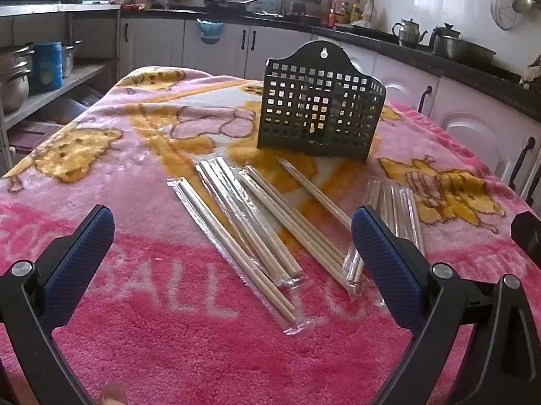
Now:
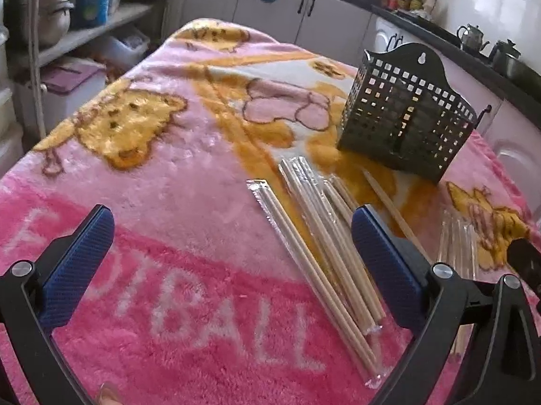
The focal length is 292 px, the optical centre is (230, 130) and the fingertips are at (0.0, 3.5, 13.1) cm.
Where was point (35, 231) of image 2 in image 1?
[1, 229]
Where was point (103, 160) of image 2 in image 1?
[54, 178]
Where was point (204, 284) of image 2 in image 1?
[126, 252]
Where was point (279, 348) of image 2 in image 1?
[190, 298]
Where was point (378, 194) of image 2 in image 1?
[295, 176]
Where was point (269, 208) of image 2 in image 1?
[186, 197]
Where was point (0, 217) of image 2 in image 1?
out of view
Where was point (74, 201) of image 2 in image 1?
[31, 206]
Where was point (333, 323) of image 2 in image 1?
[244, 278]
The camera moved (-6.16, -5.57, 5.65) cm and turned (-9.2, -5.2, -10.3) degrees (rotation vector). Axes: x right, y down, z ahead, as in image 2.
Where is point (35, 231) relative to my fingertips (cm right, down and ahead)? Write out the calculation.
Match in image 1: (1, 229)
Lens distortion: noticeable, but triangulation still works here
Without the rotation = (1, 229) rotated by (9.2, 5.2, 10.3) degrees = (38, 139)
Shift in y = 139 - 231 = -92 px
Pixels from centre = 139 - 130 = 9 px
Depth = (focal length × move down - pixels from centre × move ahead) / shift = (292 × (-5.57) - 9 × 5.65) / (-92) = (-1626.44 - 50.85) / (-92) = -1677.29 / (-92) = 18.2 cm
Right of the camera ≈ -15.4 cm
Down from the camera ≈ 8.1 cm
Offset = (right, down, depth) - fingertips = (-15.4, 8.1, 18.2) - (0.0, 3.5, 13.1) = (-15.4, 4.6, 5.1) cm
Would the fingertips close on that exact spot? no
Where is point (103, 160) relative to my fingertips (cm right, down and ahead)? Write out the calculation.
Match in image 1: (54, 178)
Lens distortion: noticeable, but triangulation still works here
Without the rotation = (54, 178) rotated by (9.2, 5.2, 10.3) degrees = (88, 102)
Shift in y = 102 - 160 = -58 px
Pixels from centre = 102 - 130 = -28 px
Depth = (focal length × move down - pixels from centre × move ahead) / shift = (292 × (-5.57) - (-28) × 5.65) / (-58) = (-1626.44 - (-158.2)) / (-58) = -1468.24 / (-58) = 25.3 cm
Right of the camera ≈ -11.9 cm
Down from the camera ≈ 2.8 cm
Offset = (right, down, depth) - fingertips = (-11.9, 2.8, 25.3) - (0.0, 3.5, 13.1) = (-11.9, -0.7, 12.2) cm
Would the fingertips close on that exact spot? no
